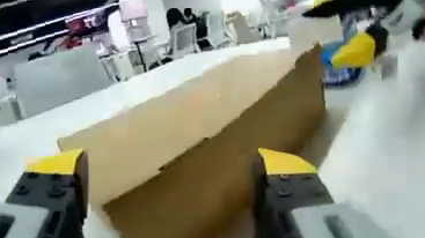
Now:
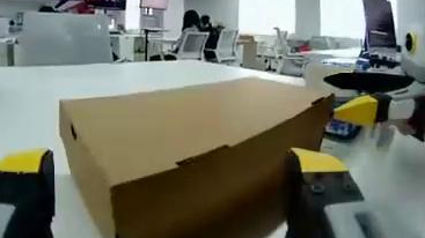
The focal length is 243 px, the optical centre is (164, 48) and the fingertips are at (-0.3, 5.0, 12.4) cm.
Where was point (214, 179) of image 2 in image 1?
[204, 174]
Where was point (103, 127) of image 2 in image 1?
[102, 151]
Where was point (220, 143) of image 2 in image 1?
[201, 138]
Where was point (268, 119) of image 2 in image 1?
[246, 97]
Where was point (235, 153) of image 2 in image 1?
[219, 141]
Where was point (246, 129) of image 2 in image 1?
[228, 115]
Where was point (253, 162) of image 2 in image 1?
[240, 147]
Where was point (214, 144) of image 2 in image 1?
[195, 141]
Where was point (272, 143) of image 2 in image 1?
[262, 119]
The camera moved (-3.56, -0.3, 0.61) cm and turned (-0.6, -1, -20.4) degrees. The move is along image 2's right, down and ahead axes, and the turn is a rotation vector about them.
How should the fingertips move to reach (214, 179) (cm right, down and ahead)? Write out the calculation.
Match in image 1: (204, 174)
Lens distortion: too large to triangulate
Estimated depth ≈ 14.6 cm
Right of the camera ≈ 3.4 cm
Down from the camera ≈ 8.9 cm
Offset = (right, down, depth) - fingertips = (3.4, 8.9, 14.6) - (-0.3, 5.0, 12.4) = (3.7, 3.9, 2.2) cm
Is that point where the fingertips would close? no
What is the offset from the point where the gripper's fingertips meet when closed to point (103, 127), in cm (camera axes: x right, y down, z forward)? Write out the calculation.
Match in image 1: (102, 151)
Lens distortion: too large to triangulate
Estimated depth ≈ 17.8 cm
Right of the camera ≈ -4.7 cm
Down from the camera ≈ 6.2 cm
Offset = (right, down, depth) - fingertips = (-4.7, 6.2, 17.8) - (-0.3, 5.0, 12.4) = (-4.4, 1.2, 5.4) cm
Is that point where the fingertips would close? no
